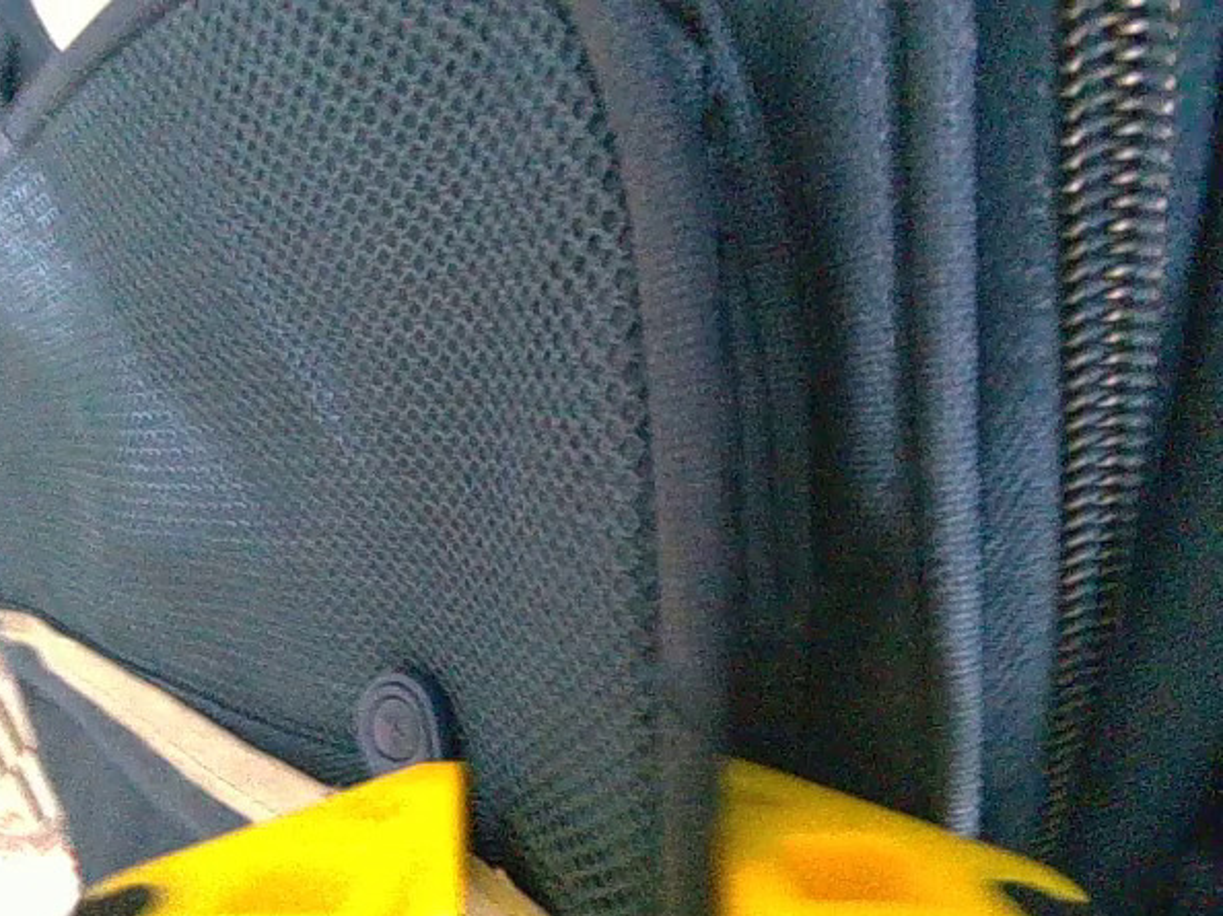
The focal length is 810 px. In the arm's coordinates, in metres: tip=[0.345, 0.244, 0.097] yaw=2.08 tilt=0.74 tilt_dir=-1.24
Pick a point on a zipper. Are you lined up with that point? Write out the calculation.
Zipper: at (1123, 309)
Where the gripper would land if lowered vertically: (575, 799)
Offset right in the image: about 0.040 m
Offset up in the image: about 0.055 m
Image right, in the arm's axes = (cos(yaw), sin(yaw)) = (cos(2.08), sin(2.08)) = (-0.487, 0.873)
Image up, in the arm's axes = (-sin(yaw), cos(yaw)) = (-0.873, -0.487)
Move = offset right * image right + offset up * image up = 0.040 * (-0.487, 0.873) + 0.055 * (-0.873, -0.487) = (-0.067, 0.008) m
New position = tip + move = (0.345, 0.244) + (-0.067, 0.008) = (0.278, 0.252) m
Distance to move = sqrt((-0.067)^2 + 0.008^2) = 0.067 m
Lined up (within 0.02 m)? 0.067 >= 0.02, so no
